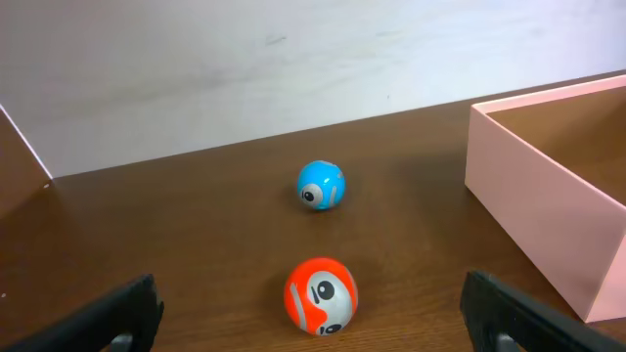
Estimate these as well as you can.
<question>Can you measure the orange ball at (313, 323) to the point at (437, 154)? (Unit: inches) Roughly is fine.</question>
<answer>Roughly 13 inches in a straight line.</answer>
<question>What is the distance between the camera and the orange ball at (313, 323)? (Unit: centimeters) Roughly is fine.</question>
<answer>Depth: 23 centimeters.</answer>
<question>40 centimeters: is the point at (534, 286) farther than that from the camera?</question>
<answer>no</answer>
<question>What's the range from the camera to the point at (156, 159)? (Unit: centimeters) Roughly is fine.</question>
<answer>Estimated at 63 centimeters.</answer>
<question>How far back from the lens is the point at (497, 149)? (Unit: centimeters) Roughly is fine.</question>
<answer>About 30 centimeters from the camera.</answer>
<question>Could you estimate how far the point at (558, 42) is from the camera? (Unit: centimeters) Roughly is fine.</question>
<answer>About 56 centimeters.</answer>
